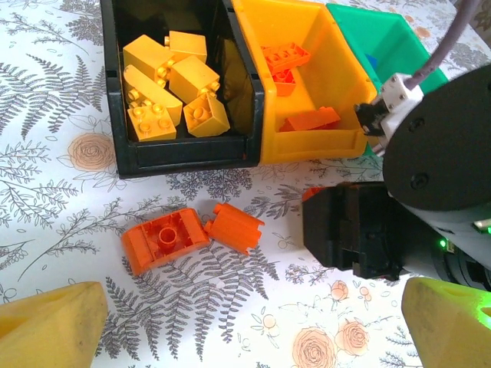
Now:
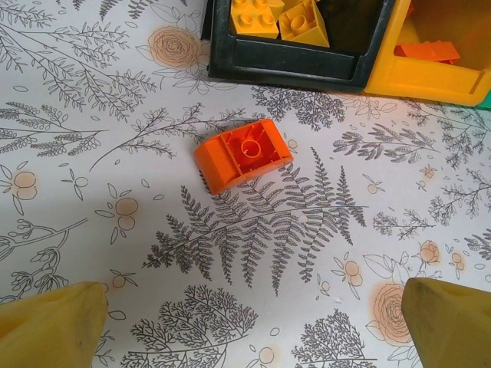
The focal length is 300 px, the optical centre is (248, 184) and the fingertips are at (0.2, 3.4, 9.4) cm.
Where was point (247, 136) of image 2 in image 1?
[164, 225]
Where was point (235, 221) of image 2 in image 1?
[158, 299]
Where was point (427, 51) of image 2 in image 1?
[311, 120]
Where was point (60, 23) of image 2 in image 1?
out of view
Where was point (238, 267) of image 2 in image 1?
[164, 341]
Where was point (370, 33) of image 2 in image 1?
[252, 120]
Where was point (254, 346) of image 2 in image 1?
out of view
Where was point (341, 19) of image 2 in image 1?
[234, 105]
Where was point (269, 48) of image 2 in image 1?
[168, 148]
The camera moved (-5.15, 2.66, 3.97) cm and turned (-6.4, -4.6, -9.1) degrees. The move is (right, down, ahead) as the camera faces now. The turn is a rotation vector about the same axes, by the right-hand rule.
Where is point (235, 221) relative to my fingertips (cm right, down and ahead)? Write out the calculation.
Match in image 1: (158, 299)
Lens distortion: small
Without the rotation = (158, 299) rotated by (6.4, 4.6, 9.1) degrees = (173, 247)
Shift in x = 173 - 235 = -62 px
Pixels from centre = 173 - 248 = -75 px
Depth = (focal length * move right - pixels from centre * move ahead) / shift = (300 * (-5.15) - (-75) * 3.97) / (-62) = (-1545 - (-297.75)) / (-62) = -1247.25 / (-62) = 20.1 cm
Right of the camera = (x - centre x) * depth / focal length = (235 - 248) * 20.1 / 300 = -0.9 cm
Down from the camera = (y - centre y) * depth / focal length = (221 - 184) * 20.1 / 300 = 2.5 cm
From the fingertips = (right, down, depth) - fingertips = (-0.9, 2.5, 20.1) - (0.2, 3.4, 9.4) = (-1.1, -0.9, 10.7) cm
Between the fingers? no
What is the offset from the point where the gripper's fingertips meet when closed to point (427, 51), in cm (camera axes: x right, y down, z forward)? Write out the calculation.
Match in image 1: (311, 120)
Lens distortion: small
Without the rotation = (311, 120) rotated by (6.4, 4.6, 9.1) degrees = (351, 96)
Shift in x = 351 - 427 = -76 px
Pixels from centre = 351 - 248 = 103 px
Depth = (focal length * move right - pixels from centre * move ahead) / shift = (300 * (-5.15) - 103 * 3.97) / (-76) = (-1545 - 408.91) / (-76) = -1953.91 / (-76) = 25.7 cm
Right of the camera ~ 15.6 cm
Down from the camera ~ -11.5 cm
From the fingertips = (right, down, depth) - fingertips = (15.6, -11.5, 25.7) - (0.2, 3.4, 9.4) = (15.4, -14.9, 16.3) cm
Between the fingers? no
